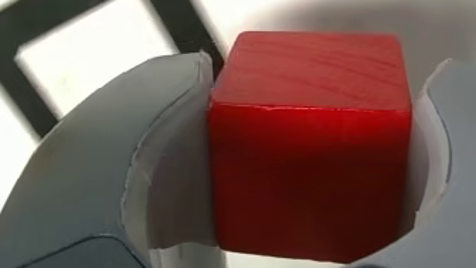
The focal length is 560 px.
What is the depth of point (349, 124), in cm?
10.7
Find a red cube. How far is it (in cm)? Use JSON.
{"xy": [312, 143], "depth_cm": 11.0}
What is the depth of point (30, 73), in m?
0.232
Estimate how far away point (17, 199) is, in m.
0.084
